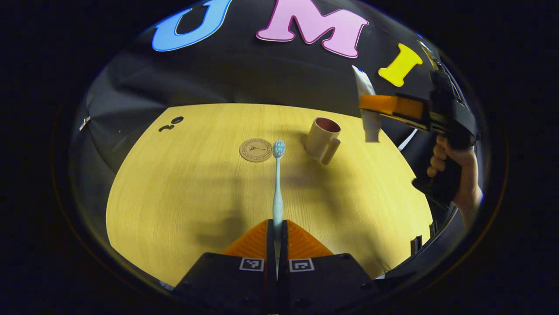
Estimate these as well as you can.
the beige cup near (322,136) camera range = 33.3 cm
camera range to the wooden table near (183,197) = 23.6 cm
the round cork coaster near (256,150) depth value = 36.7 cm
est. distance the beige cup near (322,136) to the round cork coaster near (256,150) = 17.8 cm
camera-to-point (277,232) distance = 11.3 cm
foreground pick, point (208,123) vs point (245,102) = point (208,123)
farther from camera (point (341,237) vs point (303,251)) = point (341,237)
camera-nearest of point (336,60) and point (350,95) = point (336,60)
